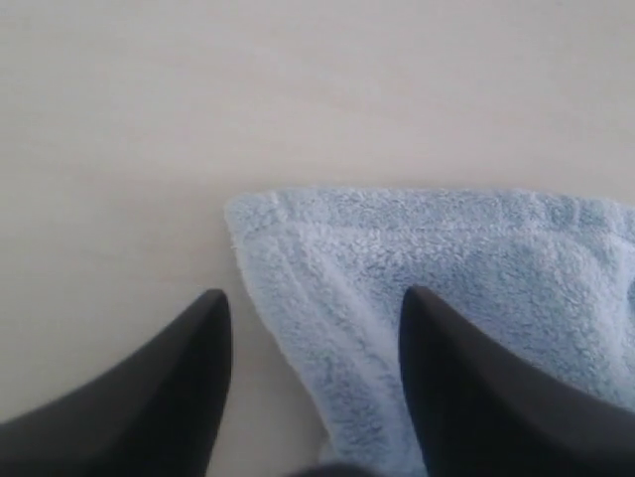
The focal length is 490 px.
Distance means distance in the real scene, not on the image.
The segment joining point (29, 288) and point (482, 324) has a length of sixteen centimetres.
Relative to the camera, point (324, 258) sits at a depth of eighteen centimetres.
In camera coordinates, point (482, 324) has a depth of nineteen centimetres.
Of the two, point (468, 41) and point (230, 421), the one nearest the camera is point (230, 421).
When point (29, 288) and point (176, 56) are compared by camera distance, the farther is point (176, 56).
